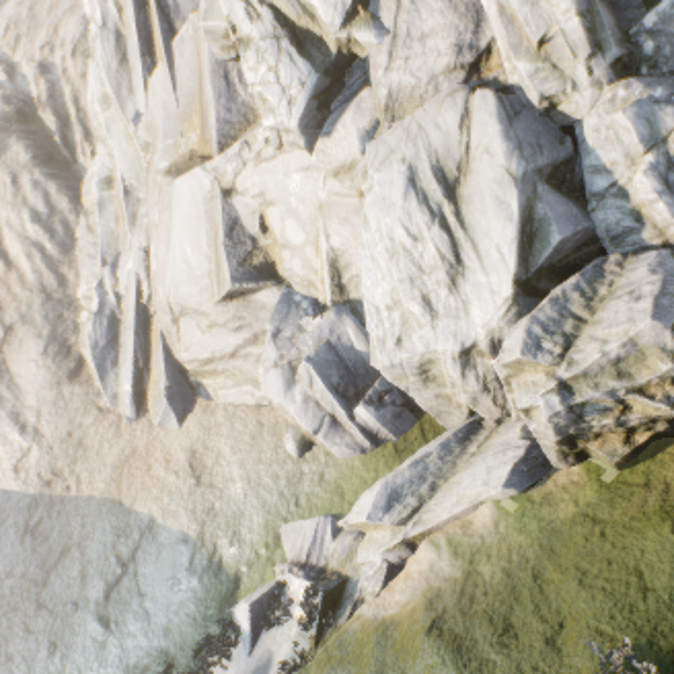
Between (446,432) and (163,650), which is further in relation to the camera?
(163,650)

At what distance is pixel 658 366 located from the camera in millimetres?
9969

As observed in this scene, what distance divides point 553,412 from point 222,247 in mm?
12279

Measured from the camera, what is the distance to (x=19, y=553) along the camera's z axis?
73.1ft

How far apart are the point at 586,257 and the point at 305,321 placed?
7609 millimetres

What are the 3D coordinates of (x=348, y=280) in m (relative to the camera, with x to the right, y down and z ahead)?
(0.32, -1.37, 17.31)

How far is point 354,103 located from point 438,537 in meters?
10.6

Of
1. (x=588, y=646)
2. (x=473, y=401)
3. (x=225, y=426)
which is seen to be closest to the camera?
(x=588, y=646)

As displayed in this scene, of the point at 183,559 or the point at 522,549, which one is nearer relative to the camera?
the point at 522,549

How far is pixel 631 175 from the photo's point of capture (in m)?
11.9

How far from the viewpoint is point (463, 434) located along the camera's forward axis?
46.0 ft

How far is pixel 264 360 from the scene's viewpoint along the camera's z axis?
19.0 m

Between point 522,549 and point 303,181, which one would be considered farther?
point 303,181

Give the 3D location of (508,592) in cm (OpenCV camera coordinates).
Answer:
(288, 430, 1048)

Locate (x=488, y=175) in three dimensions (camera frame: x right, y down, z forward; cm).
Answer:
(299, -308, 1321)

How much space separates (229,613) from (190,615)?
1.47 meters

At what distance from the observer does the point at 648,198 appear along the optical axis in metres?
11.7

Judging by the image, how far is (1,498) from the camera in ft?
79.9

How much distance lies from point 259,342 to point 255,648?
863cm

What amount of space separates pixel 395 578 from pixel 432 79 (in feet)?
35.2

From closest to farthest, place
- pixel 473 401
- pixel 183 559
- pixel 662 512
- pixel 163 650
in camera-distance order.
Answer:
pixel 662 512 < pixel 473 401 < pixel 163 650 < pixel 183 559

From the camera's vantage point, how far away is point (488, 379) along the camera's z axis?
43.4ft

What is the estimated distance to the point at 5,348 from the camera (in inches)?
1123
